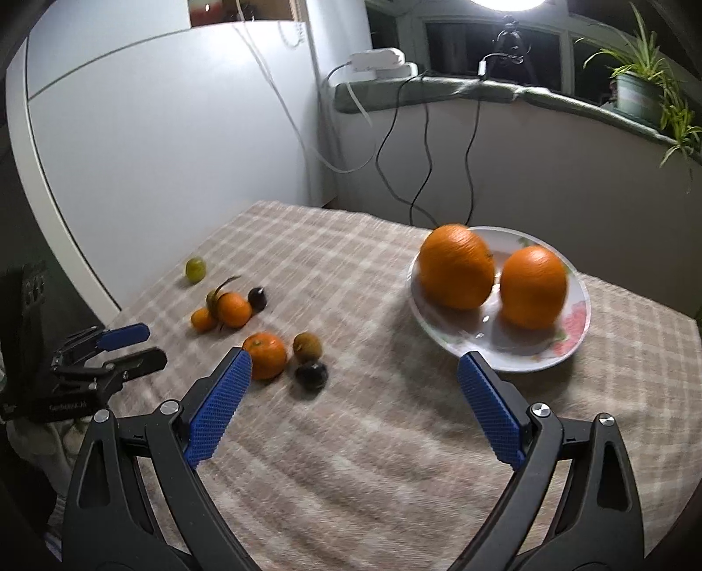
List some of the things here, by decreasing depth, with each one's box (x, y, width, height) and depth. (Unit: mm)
1. white power strip: [349, 48, 56, 24]; 448 mm
2. orange: [191, 308, 27, 25]; 257 mm
3. orange: [216, 292, 36, 37]; 253 mm
4. brown round fruit: [293, 332, 29, 32]; 211 mm
5. orange: [243, 332, 44, 48]; 201 mm
6. white floral plate: [407, 227, 184, 145]; 194 mm
7. orange: [418, 224, 77, 86]; 194 mm
8. orange: [500, 246, 67, 83]; 172 mm

